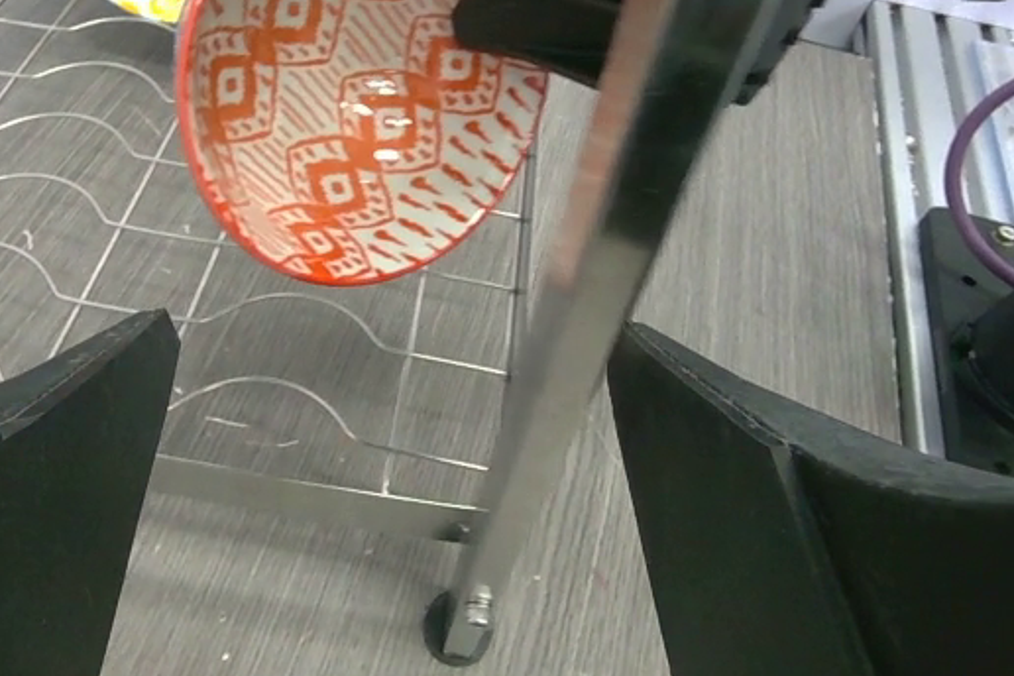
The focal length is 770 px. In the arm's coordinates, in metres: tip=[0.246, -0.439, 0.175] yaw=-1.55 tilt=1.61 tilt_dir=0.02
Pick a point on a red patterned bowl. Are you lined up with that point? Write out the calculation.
Red patterned bowl: pixel (350, 138)
Where the gripper would land if lowered vertically: (372, 532)
Gap right in the image ~ -0.012 m
Gap up in the image ~ 0.106 m
Image right, in the arm's axes = (cos(yaw), sin(yaw)) = (cos(-1.55), sin(-1.55)) = (0.021, -1.000)
Image up, in the arm's axes = (-sin(yaw), cos(yaw)) = (1.000, 0.021)
Move = gap right * image right + gap up * image up = -0.012 * (0.021, -1.000) + 0.106 * (1.000, 0.021) = (0.106, 0.014) m
New position = tip + move = (0.246, -0.439) + (0.106, 0.014) = (0.352, -0.425) m
Distance to move = sqrt(0.106**2 + 0.014**2) = 0.107 m
Lined up (within 0.02 m)? 0.107 >= 0.02, so no
